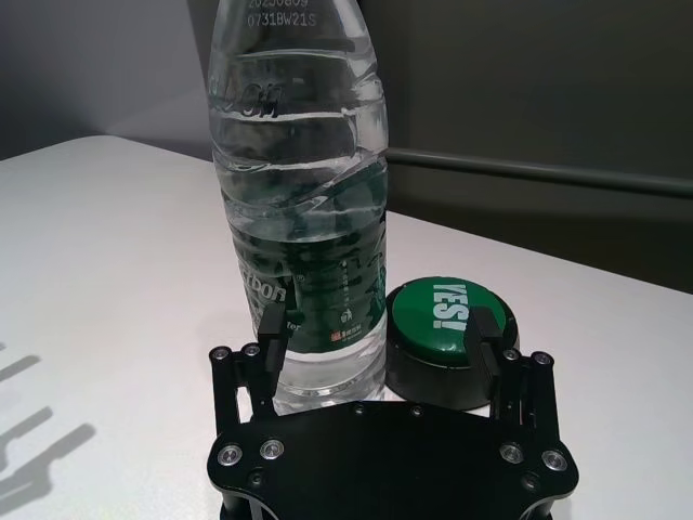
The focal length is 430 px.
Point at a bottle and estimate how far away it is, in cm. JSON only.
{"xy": [299, 118], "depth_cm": 11.5}
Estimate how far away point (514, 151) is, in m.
0.76
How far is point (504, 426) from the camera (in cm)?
10.9
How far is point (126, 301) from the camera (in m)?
0.31
